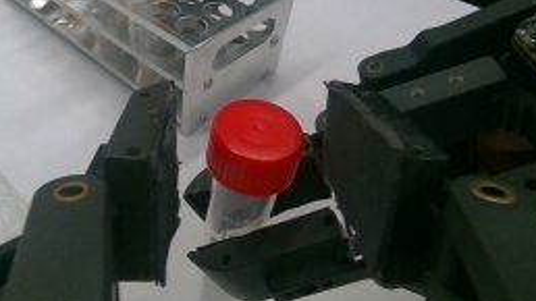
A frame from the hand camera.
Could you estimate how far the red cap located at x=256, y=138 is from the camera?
From the look of it, the red cap located at x=256, y=138 is 96 mm from the camera.
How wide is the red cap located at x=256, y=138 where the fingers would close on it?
The width across the red cap located at x=256, y=138 works out to 20 mm.
